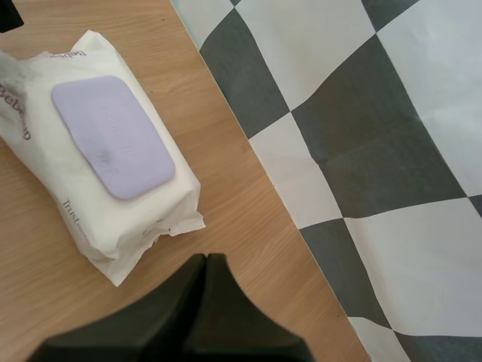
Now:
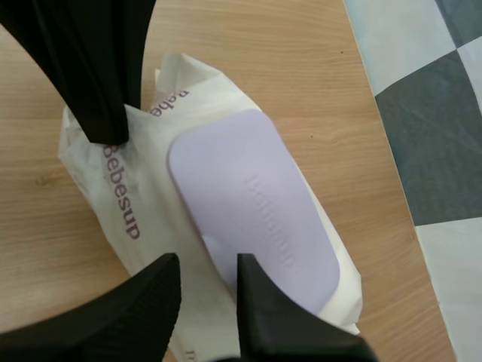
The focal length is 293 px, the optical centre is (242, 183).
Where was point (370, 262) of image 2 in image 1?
[218, 170]
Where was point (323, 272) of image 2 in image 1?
[153, 169]
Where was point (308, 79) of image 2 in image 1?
[138, 47]
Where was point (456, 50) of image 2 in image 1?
[234, 7]
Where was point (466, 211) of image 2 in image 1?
[269, 119]
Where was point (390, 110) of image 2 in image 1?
[211, 59]
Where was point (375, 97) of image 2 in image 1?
[199, 51]
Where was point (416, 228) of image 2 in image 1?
[249, 141]
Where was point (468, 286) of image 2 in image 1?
[282, 168]
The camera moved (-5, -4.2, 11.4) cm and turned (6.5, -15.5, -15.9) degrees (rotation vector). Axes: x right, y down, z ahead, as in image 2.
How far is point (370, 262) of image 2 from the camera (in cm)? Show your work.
In image 1: (218, 170)
Lens distortion: small
Without the rotation = (218, 170) rotated by (-6.5, 15.5, 15.9) degrees = (297, 208)
Disparity in x = 297 − 370 = -73 px
Pixels from centre = 297 − 242 = 55 px
Depth = (focal length × move right − pixels from centre × move ahead) / disparity = (293 × (-5) − 55 × 11.4) / (-73) = (-1465 − 627) / (-73) = -2092 / (-73) = 28.7 cm
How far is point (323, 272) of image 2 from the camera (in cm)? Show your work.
In image 1: (153, 169)
Lens distortion: small
Without the rotation = (153, 169) rotated by (-6.5, 15.5, 15.9) degrees = (236, 190)
Disparity in x = 236 − 323 = -87 px
Pixels from centre = 236 − 242 = -6 px
Depth = (focal length × move right − pixels from centre × move ahead) / disparity = (293 × (-5) − (-6) × 11.4) / (-87) = (-1465 − (-68.4)) / (-87) = -1396.6 / (-87) = 16.1 cm
